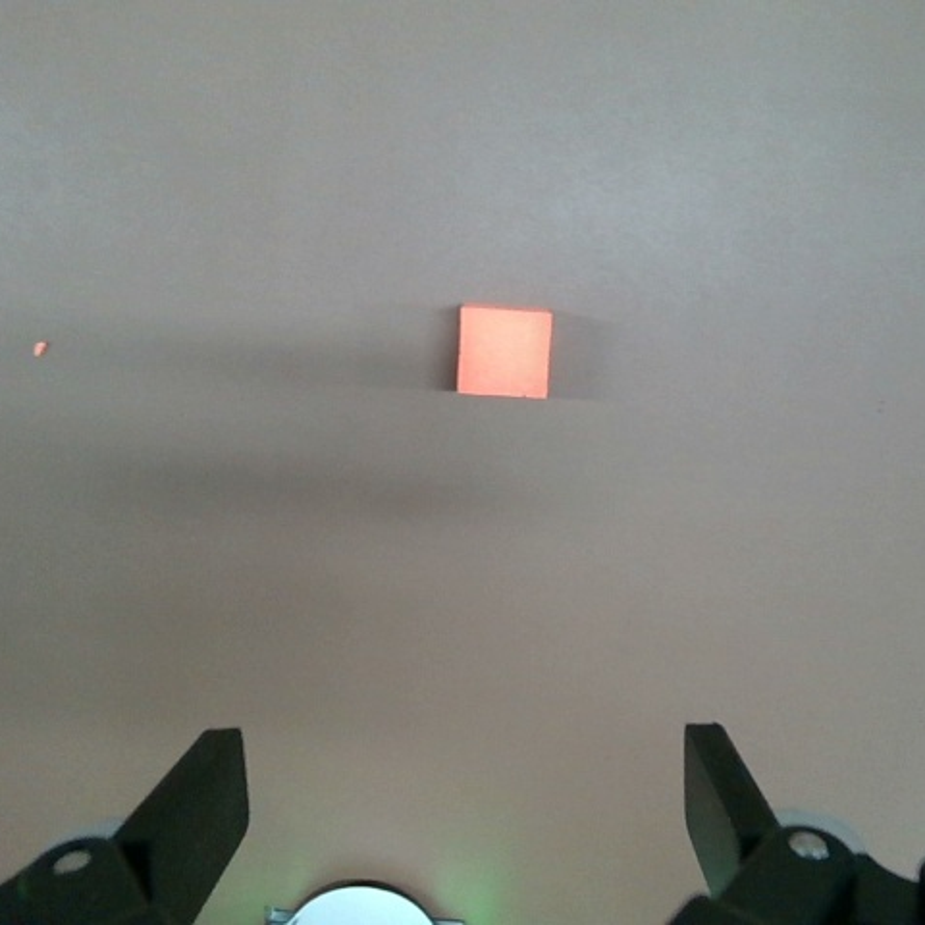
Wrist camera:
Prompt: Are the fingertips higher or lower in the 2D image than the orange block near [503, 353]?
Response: lower

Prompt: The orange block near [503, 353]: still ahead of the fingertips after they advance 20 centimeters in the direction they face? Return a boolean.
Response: true

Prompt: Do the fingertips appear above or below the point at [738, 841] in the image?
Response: above

